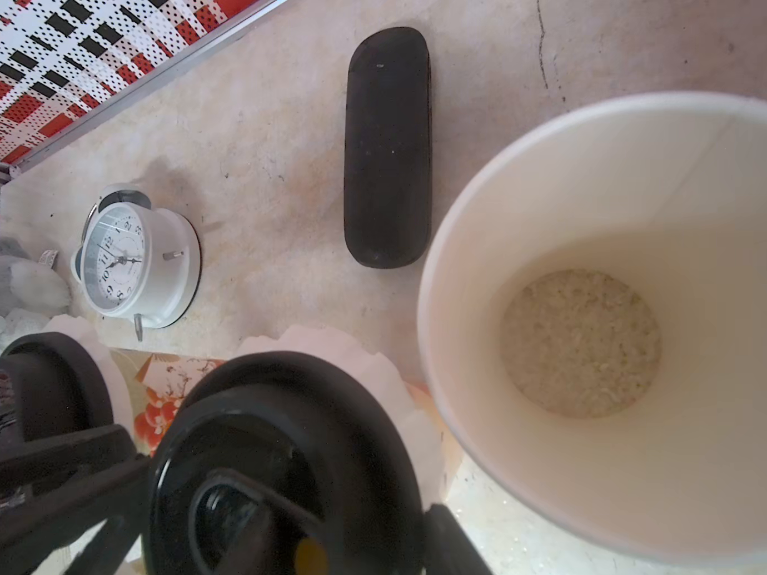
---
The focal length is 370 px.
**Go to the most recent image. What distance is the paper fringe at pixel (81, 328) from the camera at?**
roughly 176 mm

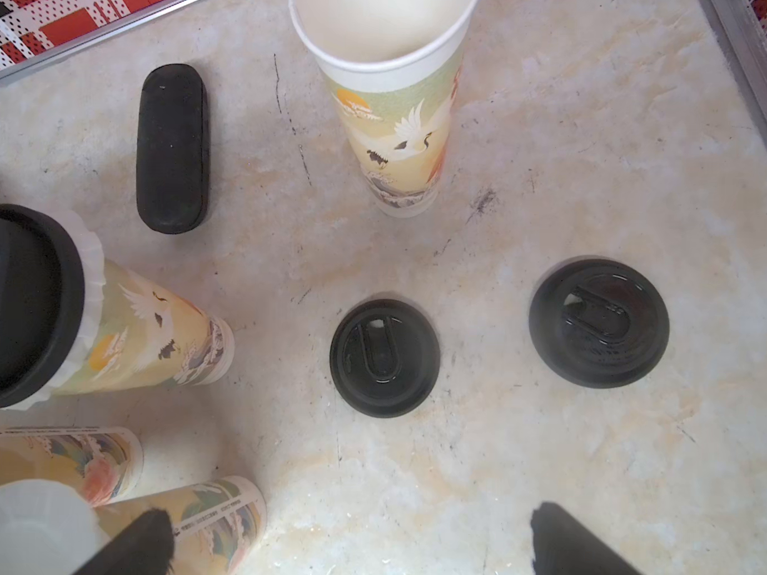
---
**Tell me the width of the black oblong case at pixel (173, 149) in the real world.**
roughly 66 mm

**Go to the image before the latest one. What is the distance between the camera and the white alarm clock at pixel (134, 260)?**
roughly 353 mm

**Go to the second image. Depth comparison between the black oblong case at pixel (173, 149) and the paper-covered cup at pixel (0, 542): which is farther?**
the black oblong case

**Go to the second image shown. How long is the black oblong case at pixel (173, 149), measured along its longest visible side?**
roughly 163 mm

